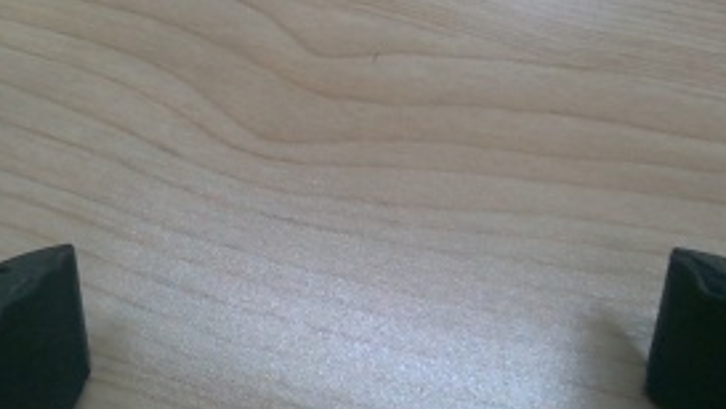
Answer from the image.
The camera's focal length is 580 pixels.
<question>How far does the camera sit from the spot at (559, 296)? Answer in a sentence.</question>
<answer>The spot at (559, 296) has a depth from the camera of 10.7 centimeters.</answer>
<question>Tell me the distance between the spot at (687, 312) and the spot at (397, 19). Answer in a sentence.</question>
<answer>The Euclidean distance from the spot at (687, 312) to the spot at (397, 19) measures 8.9 centimeters.</answer>
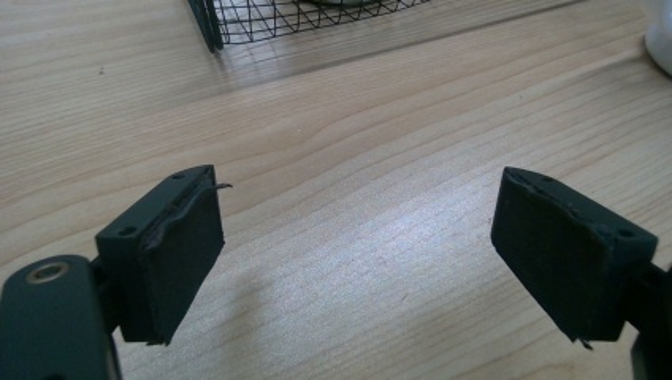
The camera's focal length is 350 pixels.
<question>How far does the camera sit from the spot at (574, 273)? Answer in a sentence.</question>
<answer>The spot at (574, 273) has a depth from the camera of 7.1 centimeters.</answer>
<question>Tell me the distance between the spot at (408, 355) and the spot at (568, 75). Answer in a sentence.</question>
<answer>The Euclidean distance from the spot at (408, 355) to the spot at (568, 75) measures 18.5 centimeters.</answer>
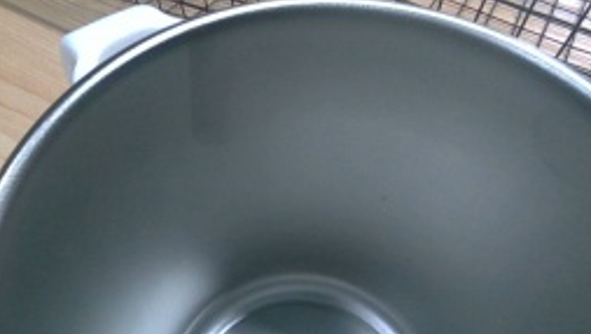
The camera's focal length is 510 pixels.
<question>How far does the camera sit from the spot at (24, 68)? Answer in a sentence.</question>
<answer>The spot at (24, 68) has a depth from the camera of 21.7 centimeters.</answer>
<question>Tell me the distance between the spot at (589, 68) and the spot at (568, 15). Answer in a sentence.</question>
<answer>The Euclidean distance from the spot at (589, 68) to the spot at (568, 15) measures 3.7 centimeters.</answer>
